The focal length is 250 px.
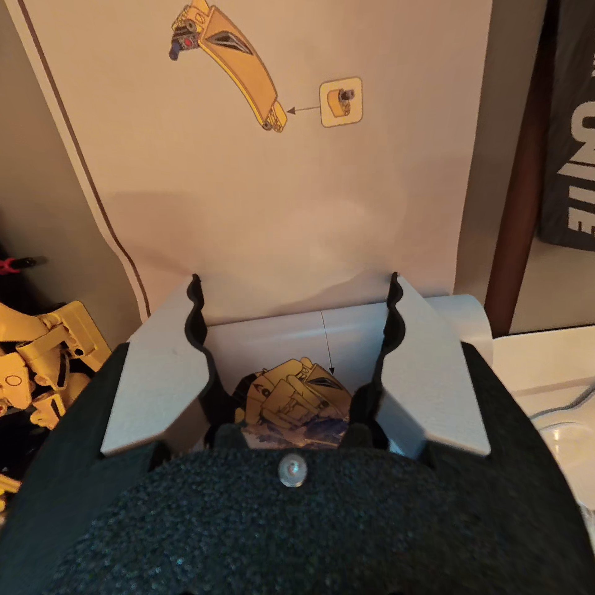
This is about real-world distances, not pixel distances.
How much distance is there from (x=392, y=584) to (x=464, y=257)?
0.154m

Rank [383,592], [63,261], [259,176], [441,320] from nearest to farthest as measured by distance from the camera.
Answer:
[383,592], [441,320], [259,176], [63,261]

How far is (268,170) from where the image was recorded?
4.70 inches

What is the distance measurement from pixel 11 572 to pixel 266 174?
13.5 cm

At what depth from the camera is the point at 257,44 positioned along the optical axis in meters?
0.106

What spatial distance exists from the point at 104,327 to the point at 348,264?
16.0cm

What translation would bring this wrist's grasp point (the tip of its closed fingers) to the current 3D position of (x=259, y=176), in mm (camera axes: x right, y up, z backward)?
(-18, 43, 32)

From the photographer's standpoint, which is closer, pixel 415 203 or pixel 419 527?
pixel 419 527

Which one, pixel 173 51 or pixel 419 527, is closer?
pixel 419 527

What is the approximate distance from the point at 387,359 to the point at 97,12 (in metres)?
0.175

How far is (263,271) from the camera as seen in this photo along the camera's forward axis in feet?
0.432

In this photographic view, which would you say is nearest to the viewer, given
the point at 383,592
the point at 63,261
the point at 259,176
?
the point at 383,592

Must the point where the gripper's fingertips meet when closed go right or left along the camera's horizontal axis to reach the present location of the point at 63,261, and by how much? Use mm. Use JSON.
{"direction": "left", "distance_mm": 135}

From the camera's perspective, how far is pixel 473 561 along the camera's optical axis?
39mm

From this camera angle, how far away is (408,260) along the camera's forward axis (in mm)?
129

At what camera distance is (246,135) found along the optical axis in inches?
4.57

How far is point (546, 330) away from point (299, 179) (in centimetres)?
19.5

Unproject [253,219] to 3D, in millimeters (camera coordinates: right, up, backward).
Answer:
(-22, 39, -125)

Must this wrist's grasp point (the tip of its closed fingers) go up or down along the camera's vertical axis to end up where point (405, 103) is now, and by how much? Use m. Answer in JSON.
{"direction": "up", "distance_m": 0.072}

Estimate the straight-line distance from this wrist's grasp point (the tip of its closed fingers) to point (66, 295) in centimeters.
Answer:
14.1

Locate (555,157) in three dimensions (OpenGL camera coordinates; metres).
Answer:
(0.126, 0.068, -0.122)

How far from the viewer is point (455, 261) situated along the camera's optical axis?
0.135 meters

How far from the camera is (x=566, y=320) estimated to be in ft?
0.550

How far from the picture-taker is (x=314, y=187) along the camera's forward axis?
0.121 m

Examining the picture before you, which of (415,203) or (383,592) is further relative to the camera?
(415,203)

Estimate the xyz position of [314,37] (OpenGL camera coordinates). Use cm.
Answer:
(0.7, 11.0, -10.5)

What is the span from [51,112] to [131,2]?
0.193 ft
